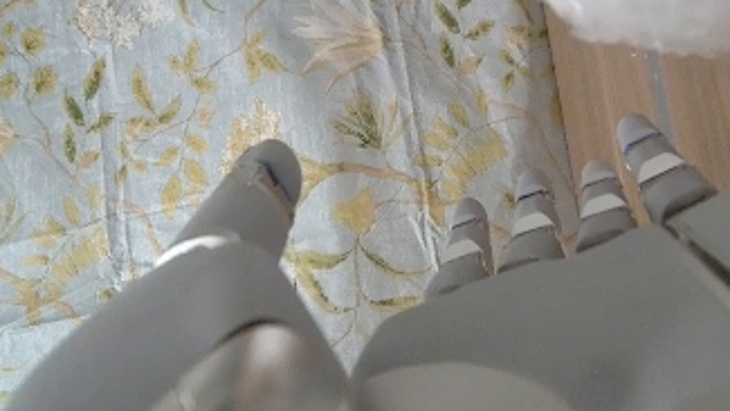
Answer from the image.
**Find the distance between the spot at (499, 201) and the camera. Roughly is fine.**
497mm

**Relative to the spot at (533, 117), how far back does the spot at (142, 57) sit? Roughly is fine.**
91mm

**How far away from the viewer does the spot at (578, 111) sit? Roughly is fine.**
446mm

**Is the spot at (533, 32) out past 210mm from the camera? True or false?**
true

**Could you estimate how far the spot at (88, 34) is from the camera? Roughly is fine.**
621mm

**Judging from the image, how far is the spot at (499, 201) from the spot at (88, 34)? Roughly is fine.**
500mm

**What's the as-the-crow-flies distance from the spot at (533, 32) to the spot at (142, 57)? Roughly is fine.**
438mm

